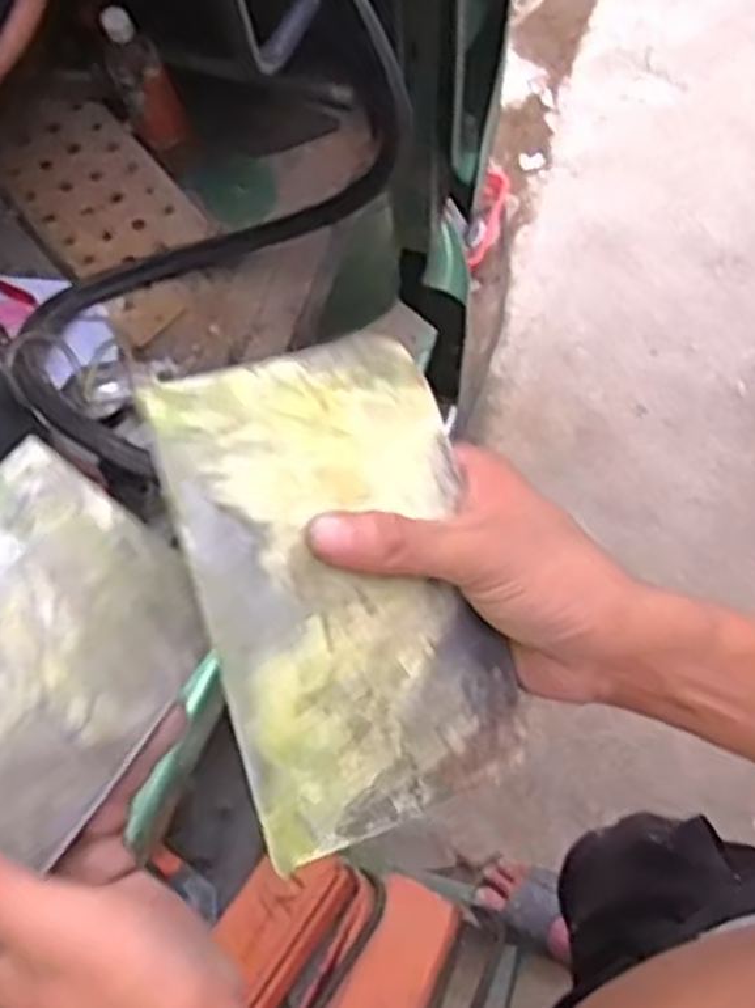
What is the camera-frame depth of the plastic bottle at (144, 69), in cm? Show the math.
Edges: (107, 6), (171, 149)
Physical size across the line of sight ≈ 18.5 cm
Size in the image = √((171 - 107)² + (149 - 6)²) = 157 px
Focal length ≈ 1050 px
Depth = focal length × physical size / size in the image = 1050 × 18.5 / 157 = 123.7 cm
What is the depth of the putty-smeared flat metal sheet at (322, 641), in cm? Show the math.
Edges: (269, 357), (408, 821)
Physical size across the line of sight ≈ 17.3 cm
Size in the image = √((408 - 269)² + (821 - 357)²) = 484 px
Depth = focal length × physical size / size in the image = 1050 × 17.3 / 484 = 37.5 cm
